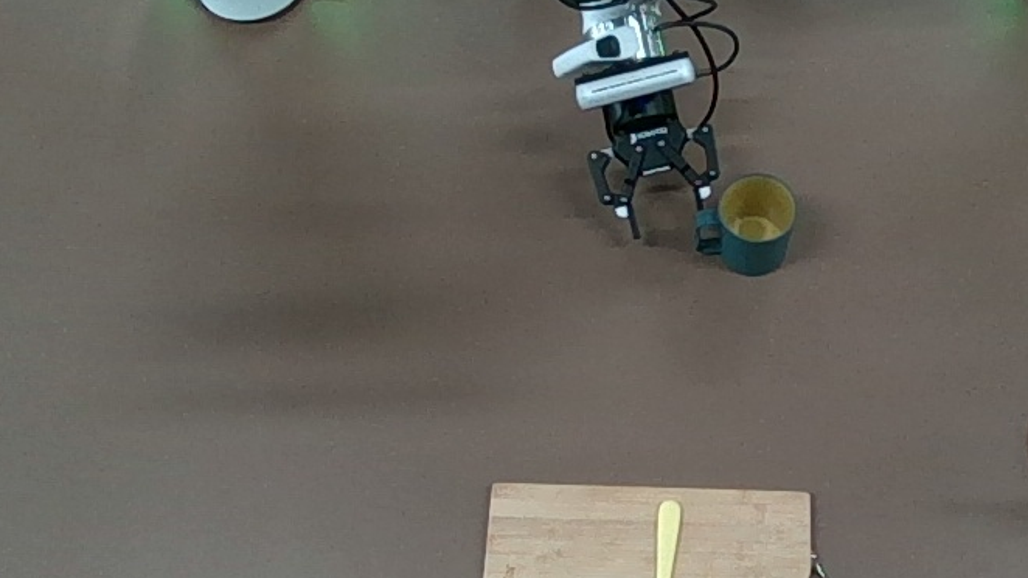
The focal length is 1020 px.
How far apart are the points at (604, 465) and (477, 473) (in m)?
0.135
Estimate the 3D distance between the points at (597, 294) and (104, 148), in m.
0.627
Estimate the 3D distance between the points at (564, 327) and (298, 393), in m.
0.299
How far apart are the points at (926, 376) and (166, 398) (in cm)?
82.9
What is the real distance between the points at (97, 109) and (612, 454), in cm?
76.9
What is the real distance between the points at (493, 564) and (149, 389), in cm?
43.6
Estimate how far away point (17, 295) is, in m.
1.164
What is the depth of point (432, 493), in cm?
108.0
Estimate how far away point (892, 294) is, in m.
1.147
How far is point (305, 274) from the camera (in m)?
1.171
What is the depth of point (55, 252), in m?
1.179
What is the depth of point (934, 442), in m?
1.084
